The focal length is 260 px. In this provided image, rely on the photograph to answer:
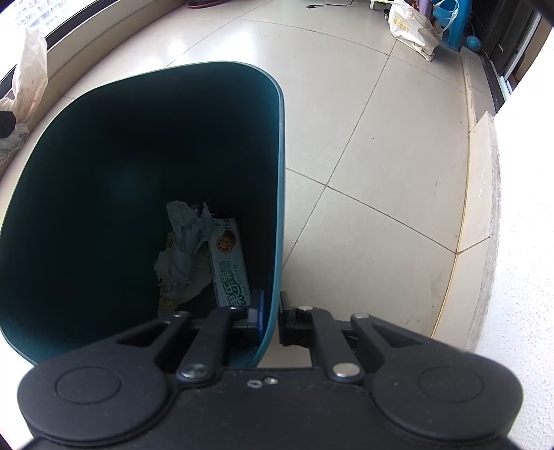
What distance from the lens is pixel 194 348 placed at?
6.8 centimetres

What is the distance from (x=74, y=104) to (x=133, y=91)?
0.058m

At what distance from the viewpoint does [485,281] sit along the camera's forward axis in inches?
10.64

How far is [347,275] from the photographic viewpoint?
1.254 ft

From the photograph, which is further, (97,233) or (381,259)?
(381,259)

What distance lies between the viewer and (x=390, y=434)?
3.6 centimetres

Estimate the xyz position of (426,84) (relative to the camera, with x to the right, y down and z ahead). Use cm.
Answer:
(43.1, -43.8, 55.5)

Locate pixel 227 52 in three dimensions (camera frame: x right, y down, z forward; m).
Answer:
(-0.145, -0.542, 0.607)

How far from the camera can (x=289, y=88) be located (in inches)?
20.91

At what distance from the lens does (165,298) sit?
0.345 meters

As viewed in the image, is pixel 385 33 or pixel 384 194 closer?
pixel 384 194

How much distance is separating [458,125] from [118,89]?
2.341 feet

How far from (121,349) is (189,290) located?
1.009ft

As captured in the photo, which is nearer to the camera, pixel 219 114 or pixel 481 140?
pixel 219 114

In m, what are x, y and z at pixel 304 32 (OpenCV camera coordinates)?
(0.092, -0.672, 0.647)

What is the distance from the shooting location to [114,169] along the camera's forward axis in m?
0.220

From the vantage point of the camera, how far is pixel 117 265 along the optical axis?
9.80 inches

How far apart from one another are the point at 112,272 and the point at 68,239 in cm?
7.4

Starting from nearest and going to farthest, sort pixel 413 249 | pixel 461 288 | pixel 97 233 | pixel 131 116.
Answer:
pixel 131 116 → pixel 97 233 → pixel 461 288 → pixel 413 249

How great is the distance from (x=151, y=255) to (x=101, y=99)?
0.736 feet

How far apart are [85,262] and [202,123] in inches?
6.76

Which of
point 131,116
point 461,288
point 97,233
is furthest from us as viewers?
point 461,288

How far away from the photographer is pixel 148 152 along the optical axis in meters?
0.231
